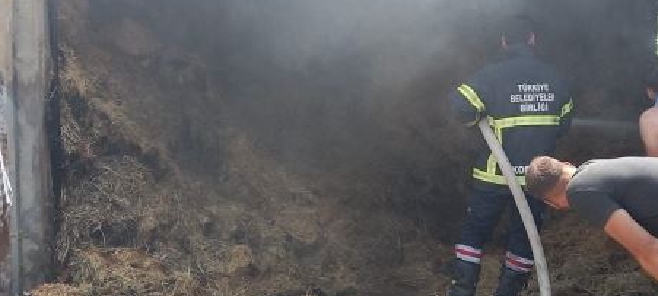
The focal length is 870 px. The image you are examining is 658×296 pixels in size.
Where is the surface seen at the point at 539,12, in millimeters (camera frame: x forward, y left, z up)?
(8841, -2153, 1391)

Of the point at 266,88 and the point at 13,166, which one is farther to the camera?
the point at 266,88

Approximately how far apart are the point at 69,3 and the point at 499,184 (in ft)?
12.4

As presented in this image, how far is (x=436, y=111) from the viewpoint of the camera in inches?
333

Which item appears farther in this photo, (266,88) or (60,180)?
(266,88)

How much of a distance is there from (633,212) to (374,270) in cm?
353

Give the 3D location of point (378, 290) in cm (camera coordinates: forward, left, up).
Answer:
(654, -37, -107)

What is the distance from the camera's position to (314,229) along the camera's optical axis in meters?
7.13

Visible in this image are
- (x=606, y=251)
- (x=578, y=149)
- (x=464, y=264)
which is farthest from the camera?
(x=578, y=149)

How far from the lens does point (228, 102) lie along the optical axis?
8154 millimetres

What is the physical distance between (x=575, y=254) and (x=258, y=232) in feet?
7.94

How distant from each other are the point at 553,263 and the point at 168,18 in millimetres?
4176

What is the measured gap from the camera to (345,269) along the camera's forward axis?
685 centimetres

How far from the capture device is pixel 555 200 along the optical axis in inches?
154

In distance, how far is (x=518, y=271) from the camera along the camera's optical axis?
5396mm

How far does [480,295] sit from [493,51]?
325 centimetres

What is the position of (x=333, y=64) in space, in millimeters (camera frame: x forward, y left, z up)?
(8752, -45, 839)

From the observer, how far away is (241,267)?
6368 millimetres

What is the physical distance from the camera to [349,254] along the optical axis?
23.1 feet

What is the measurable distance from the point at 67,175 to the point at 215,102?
6.94ft

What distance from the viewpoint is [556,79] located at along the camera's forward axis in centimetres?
550

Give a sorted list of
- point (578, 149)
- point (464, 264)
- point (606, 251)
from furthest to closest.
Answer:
point (578, 149), point (606, 251), point (464, 264)
